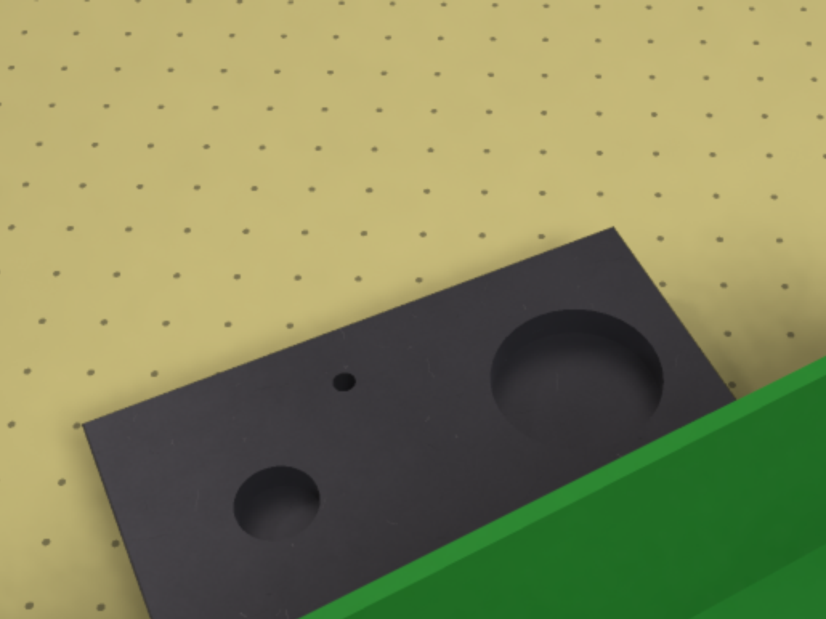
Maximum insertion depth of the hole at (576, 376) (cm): 0.8
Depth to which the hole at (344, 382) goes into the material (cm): 0.6
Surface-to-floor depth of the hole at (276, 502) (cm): 0.8
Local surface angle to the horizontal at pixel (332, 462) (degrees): 0
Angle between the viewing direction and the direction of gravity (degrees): 39
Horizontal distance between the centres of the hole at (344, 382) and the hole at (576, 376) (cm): 4.9
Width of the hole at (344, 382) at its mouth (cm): 0.5
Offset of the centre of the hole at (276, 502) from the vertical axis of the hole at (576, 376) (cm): 6.8
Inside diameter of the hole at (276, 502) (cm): 1.7
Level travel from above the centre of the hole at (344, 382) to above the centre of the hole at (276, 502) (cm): 3.1
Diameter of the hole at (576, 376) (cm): 3.7
